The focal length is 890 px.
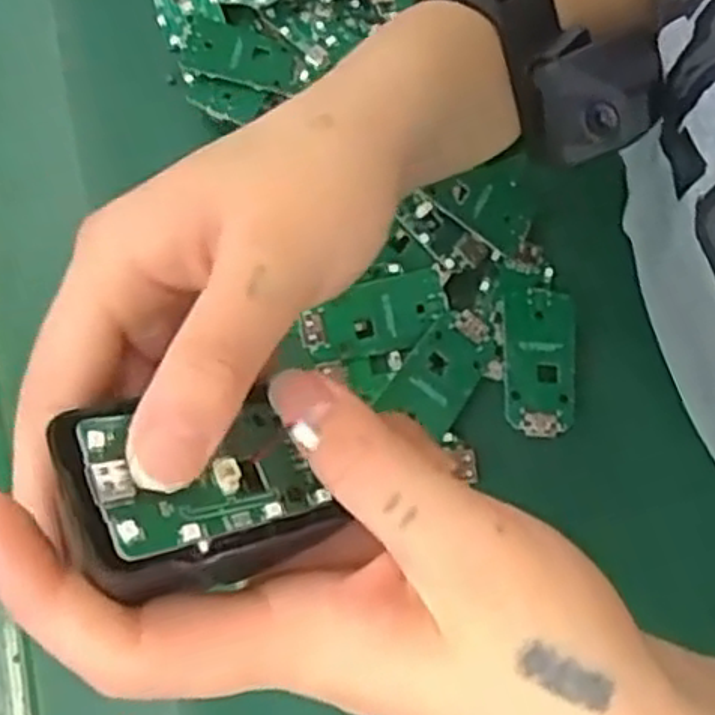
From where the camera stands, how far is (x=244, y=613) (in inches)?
7.74

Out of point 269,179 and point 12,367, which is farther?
point 12,367

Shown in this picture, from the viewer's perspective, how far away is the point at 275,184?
0.21m

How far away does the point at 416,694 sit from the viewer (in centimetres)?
19.9

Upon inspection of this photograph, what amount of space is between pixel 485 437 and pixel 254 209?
0.20 meters

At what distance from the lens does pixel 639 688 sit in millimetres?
197

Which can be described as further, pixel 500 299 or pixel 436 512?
pixel 500 299

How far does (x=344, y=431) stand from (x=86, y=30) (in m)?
0.30

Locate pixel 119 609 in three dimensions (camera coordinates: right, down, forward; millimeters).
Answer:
(-48, 50, 188)

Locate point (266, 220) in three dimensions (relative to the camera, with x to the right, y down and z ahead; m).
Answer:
(-0.022, -0.033, 0.209)

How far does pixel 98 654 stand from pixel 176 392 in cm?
5.2

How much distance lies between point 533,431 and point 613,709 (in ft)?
0.62

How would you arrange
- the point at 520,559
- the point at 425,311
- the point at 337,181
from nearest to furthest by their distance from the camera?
the point at 520,559, the point at 337,181, the point at 425,311

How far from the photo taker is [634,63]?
0.890 feet

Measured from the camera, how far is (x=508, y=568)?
0.20m

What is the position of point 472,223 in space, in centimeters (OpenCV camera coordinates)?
(5.2, -6.1, 39.6)

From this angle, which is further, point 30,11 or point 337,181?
point 30,11

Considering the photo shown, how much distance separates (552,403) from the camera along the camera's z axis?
1.252ft

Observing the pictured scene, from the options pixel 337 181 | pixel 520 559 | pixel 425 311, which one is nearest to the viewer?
pixel 520 559

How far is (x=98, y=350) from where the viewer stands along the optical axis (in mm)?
211

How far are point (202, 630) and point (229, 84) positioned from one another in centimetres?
28.2

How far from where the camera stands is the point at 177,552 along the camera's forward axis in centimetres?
18.9
